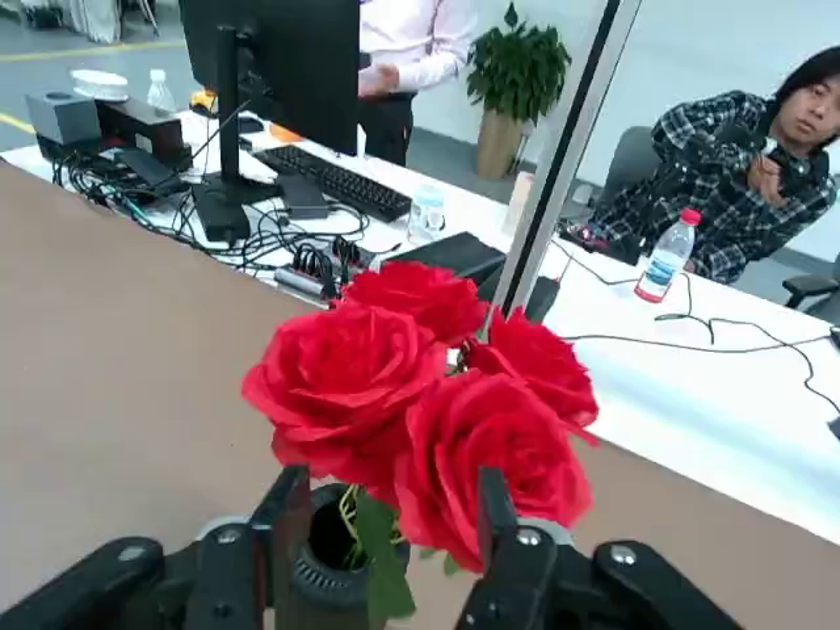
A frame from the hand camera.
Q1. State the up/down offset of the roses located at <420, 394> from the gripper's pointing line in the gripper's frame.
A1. Up 0.6 in

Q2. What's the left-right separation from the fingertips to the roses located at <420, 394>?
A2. Right 0.3 in

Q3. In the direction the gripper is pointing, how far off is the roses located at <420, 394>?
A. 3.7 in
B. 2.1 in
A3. B

